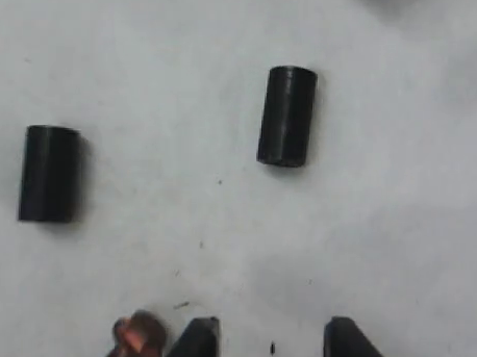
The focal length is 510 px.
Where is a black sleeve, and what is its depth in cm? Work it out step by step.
Pixel: (285, 115)
Endpoints: (280, 165), (294, 66)
Apparent size = √((294 - 280)² + (165 - 66)²) = 100 px
Physical size ≈ 3.7 cm
Depth = focal length × physical size / apparent size = 510 × 3.7 / 100 = 18.9 cm
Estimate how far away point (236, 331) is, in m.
0.201
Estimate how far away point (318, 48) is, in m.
0.207
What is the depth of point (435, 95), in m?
0.203
